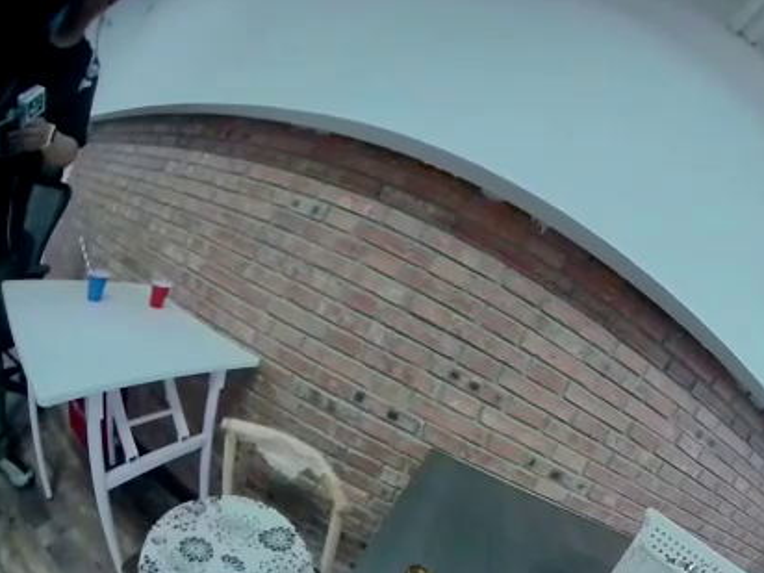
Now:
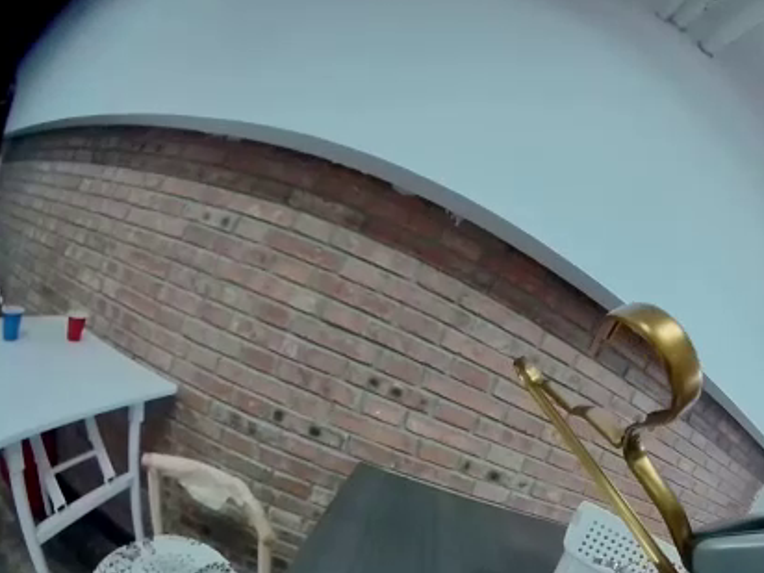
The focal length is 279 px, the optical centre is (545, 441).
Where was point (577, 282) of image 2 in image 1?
[654, 296]
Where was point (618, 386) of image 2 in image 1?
[684, 400]
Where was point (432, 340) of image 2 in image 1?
[512, 340]
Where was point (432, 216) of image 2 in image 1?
[519, 222]
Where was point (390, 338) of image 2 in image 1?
[473, 335]
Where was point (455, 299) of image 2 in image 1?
[536, 303]
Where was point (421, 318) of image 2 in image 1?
[504, 319]
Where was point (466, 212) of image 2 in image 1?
[552, 220]
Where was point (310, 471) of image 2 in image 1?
[383, 452]
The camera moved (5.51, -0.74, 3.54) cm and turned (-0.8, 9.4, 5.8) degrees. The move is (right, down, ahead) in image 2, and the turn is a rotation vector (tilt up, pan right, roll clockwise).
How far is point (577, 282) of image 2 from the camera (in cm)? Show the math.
Match in image 1: (654, 296)
Lens distortion: too large to triangulate
Depth ≈ 67.3 cm
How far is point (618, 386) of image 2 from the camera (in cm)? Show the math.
Match in image 1: (684, 400)
Lens distortion: too large to triangulate
Depth ≈ 88.7 cm
